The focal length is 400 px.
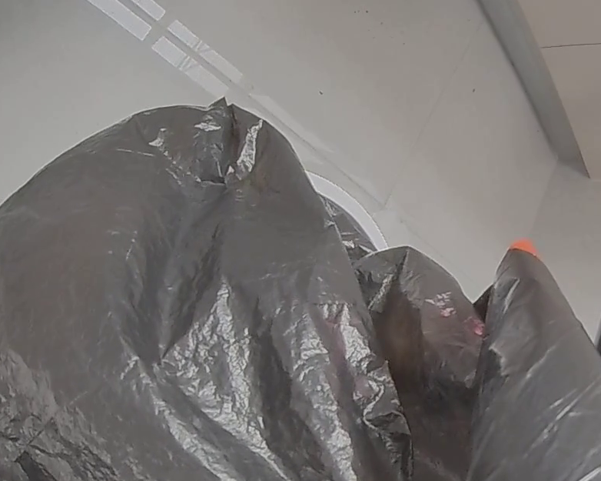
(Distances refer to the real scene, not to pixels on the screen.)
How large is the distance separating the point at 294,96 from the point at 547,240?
2.296ft

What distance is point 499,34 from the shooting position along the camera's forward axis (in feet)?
2.373

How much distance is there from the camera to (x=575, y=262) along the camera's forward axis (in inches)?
30.02

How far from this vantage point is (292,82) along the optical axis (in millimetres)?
522

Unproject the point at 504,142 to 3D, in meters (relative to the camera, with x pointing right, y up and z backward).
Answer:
(0.420, 0.228, -0.786)

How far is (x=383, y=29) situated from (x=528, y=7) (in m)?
0.262

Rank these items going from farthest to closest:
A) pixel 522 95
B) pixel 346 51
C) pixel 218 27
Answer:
pixel 522 95, pixel 346 51, pixel 218 27

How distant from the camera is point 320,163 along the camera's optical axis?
561 mm

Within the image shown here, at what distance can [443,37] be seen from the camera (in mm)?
647

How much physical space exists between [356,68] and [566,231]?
2.096 feet

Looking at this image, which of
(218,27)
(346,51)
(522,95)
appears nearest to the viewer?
(218,27)

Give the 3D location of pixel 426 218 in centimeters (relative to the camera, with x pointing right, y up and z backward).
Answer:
(21.8, 4.2, -68.9)

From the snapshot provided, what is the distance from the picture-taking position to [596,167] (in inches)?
30.45

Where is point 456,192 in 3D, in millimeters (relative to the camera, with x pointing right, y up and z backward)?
(287, 98, -724)

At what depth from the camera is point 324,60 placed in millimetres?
540

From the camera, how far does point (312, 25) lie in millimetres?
523

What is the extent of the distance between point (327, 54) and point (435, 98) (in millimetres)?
224

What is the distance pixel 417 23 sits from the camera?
613mm

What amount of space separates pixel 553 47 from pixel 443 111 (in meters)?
0.242

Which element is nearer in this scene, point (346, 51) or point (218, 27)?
point (218, 27)

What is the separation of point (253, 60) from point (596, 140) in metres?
0.717
